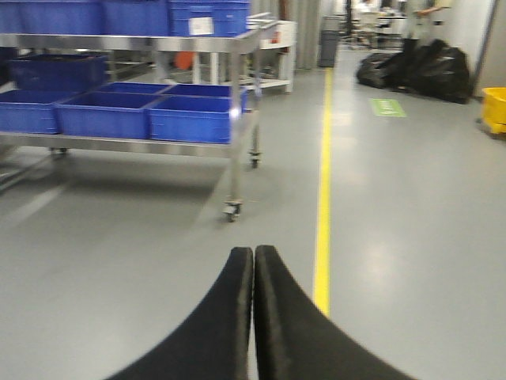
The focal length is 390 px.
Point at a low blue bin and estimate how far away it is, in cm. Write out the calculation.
Position in the image: (179, 118)
Edge pixels: (150, 117), (229, 121)
Apparent size = √((229 - 150)² + (121 - 117)²) = 79 px
Physical size ≈ 41.1 cm
Depth = focal length × physical size / apparent size = 390 × 41.1 / 79 = 202.9 cm
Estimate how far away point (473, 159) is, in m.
2.858
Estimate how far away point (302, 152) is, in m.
2.981
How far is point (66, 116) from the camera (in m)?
2.037
